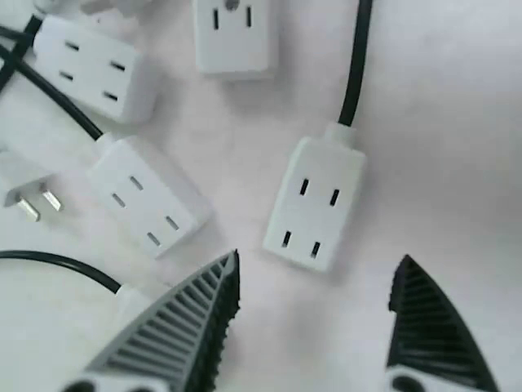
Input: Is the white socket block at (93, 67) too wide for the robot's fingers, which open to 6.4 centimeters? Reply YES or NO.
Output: NO
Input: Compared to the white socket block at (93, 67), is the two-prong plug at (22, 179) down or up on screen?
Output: Down
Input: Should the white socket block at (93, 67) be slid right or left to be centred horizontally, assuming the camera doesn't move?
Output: Right
